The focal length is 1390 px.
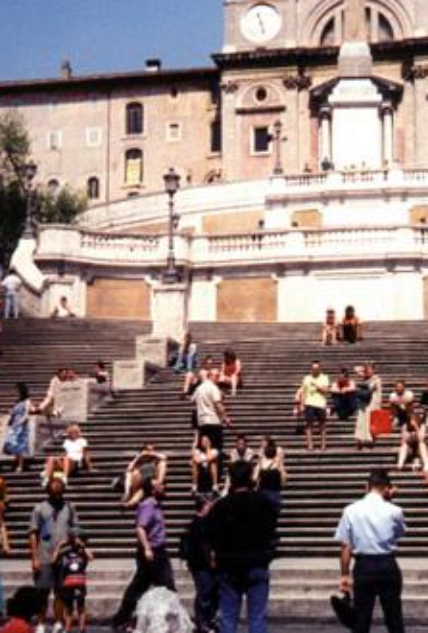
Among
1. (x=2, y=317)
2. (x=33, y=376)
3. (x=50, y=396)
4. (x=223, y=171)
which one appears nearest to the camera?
(x=50, y=396)

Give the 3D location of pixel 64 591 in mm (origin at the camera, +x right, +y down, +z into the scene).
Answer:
(-1562, 2881, 14598)

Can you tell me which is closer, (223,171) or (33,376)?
(33,376)

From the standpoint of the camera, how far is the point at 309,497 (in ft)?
65.7

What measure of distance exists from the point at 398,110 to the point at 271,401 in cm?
5004

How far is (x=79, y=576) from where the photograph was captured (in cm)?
1474

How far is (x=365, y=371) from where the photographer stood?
24.4 metres

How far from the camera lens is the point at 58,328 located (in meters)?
35.0

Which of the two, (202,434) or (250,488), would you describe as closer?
(250,488)

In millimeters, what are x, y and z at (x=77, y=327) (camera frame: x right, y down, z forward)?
(-3426, 269, 35297)

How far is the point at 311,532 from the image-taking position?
18832 millimetres

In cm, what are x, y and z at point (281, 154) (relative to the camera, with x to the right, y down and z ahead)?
(359, -865, 7406)

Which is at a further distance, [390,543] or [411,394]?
[411,394]

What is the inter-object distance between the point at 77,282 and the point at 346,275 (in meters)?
7.82

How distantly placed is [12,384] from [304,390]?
7.90 metres

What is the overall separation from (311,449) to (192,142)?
5942 cm

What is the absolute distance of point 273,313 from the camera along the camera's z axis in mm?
41041

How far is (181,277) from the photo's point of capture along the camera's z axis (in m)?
39.1

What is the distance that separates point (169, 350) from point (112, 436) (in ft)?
21.3

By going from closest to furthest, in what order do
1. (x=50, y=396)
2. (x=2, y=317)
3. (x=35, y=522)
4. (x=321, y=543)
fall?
(x=35, y=522), (x=321, y=543), (x=50, y=396), (x=2, y=317)

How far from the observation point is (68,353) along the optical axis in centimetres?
3176

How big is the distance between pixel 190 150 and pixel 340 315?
137 ft

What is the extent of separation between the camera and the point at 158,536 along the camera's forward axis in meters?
14.4
